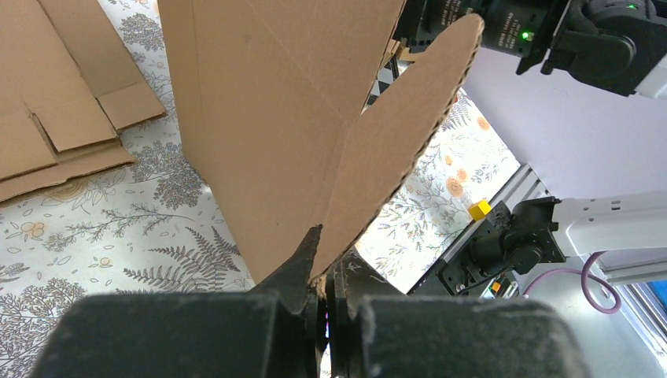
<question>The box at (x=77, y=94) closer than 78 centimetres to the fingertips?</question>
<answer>yep</answer>
